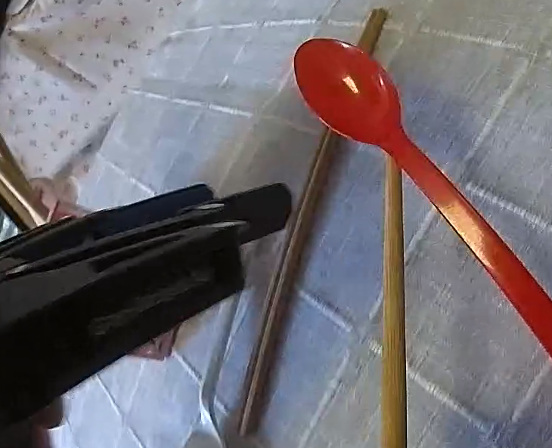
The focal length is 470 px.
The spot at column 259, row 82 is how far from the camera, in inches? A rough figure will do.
12in, roughly.
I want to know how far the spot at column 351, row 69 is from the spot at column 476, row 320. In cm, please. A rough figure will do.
Around 11cm, point to point.
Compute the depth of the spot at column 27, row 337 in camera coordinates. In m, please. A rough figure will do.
Close to 0.08m.
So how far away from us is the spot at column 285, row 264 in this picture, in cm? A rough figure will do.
22cm or so.
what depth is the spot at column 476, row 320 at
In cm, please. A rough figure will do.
15cm, roughly.
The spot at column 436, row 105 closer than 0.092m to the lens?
No.
